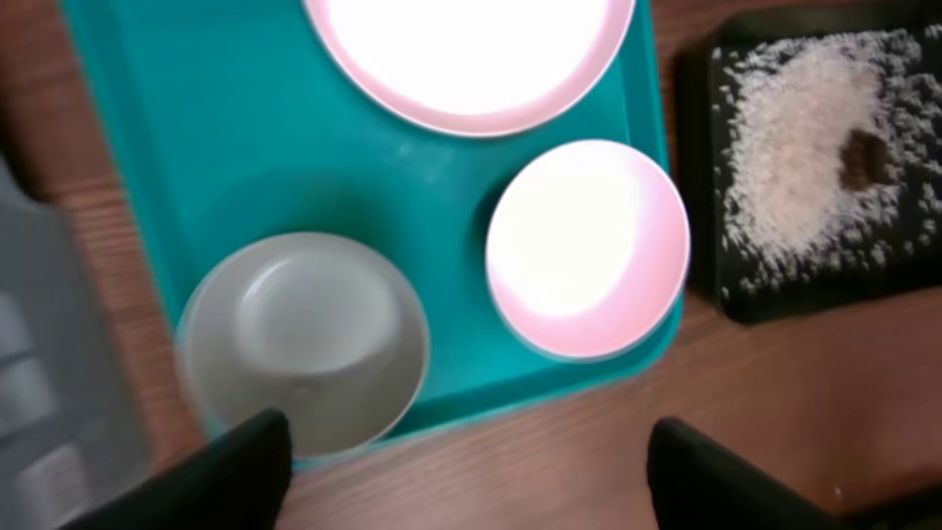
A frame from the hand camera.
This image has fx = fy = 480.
Someone wants to drag the pale bowl near (588, 249) to the steel bowl near (305, 339). Do they drag it right or left in the picture? left
Is a finger opening of 80mm wide enough for the steel bowl near (305, 339)? (Y/N) N
To reach the steel bowl near (305, 339) in this image, which way should the pale bowl near (588, 249) go vertically? down
